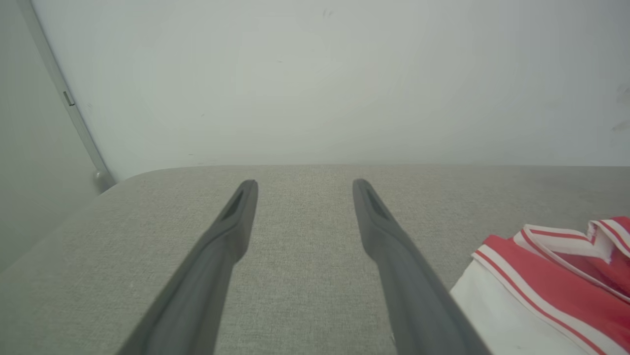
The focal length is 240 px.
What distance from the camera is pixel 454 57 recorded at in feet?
1.684

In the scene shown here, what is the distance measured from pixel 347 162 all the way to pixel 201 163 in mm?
404

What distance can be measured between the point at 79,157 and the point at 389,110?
32.33 inches

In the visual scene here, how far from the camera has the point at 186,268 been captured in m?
0.064

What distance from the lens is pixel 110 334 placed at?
185 mm

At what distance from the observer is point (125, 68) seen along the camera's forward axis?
55.8cm

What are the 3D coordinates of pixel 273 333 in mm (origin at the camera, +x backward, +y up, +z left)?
(-183, -126, 31)

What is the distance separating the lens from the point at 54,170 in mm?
563

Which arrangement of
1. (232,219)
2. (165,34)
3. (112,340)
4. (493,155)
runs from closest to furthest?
(232,219) → (112,340) → (165,34) → (493,155)

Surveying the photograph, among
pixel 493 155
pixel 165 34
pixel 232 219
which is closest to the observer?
pixel 232 219

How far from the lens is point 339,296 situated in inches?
8.15

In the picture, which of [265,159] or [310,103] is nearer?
[310,103]

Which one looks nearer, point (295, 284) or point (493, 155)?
point (295, 284)

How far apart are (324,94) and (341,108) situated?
0.052 metres

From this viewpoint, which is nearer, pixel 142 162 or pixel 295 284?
pixel 295 284

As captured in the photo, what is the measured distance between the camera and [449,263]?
23.2cm

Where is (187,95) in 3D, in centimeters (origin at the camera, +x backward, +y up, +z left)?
(-58.3, 18.0, 30.8)

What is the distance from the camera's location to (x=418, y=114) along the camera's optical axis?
1.885 feet

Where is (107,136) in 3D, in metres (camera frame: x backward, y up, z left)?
(-0.652, 0.091, 0.574)

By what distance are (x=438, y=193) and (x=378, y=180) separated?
8.8cm

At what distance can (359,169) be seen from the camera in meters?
0.419

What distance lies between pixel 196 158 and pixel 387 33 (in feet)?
1.870

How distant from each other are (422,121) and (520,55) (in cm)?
24.2
